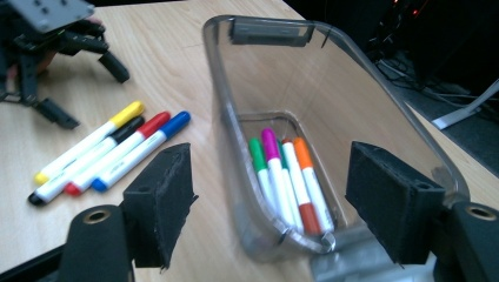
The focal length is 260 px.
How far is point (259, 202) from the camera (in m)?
0.142
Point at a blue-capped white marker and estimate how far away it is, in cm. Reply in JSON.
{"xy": [108, 179], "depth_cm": 25.0}
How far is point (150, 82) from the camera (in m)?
0.361
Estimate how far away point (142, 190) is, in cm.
6.8
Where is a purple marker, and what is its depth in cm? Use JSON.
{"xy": [268, 140], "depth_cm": 30.0}
